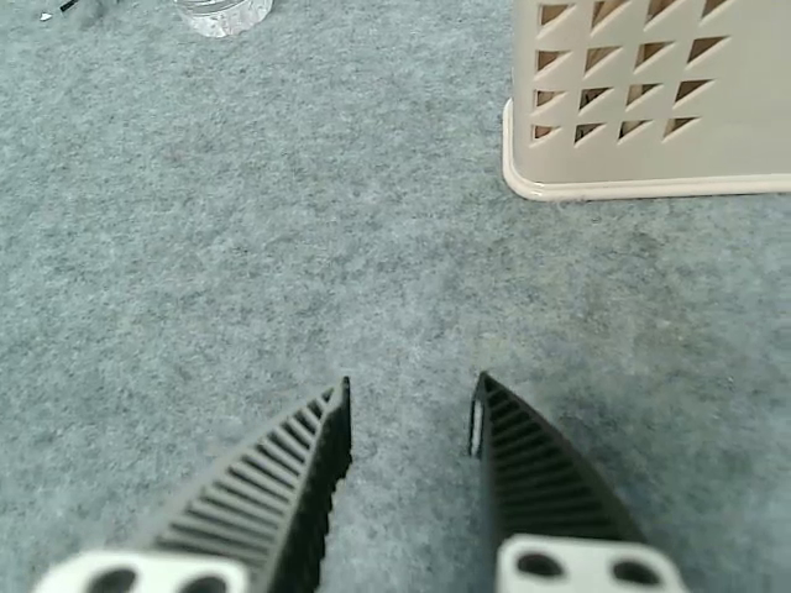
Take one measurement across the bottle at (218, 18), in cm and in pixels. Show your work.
Physical span ≈ 4.7 cm
Edges: (182, 18), (263, 18)
Span in the image = 263 - 182 = 81 px
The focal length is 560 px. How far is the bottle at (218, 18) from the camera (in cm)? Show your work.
Depth = focal length · physical span / span in the image = 560 · 4.7 / 81 = 32.5 cm
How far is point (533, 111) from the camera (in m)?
0.202
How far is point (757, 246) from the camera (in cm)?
20.1
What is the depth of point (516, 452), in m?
0.111
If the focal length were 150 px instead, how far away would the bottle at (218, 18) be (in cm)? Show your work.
Depth = focal length · physical span / span in the image = 150 · 4.7 / 81 = 8.7 cm
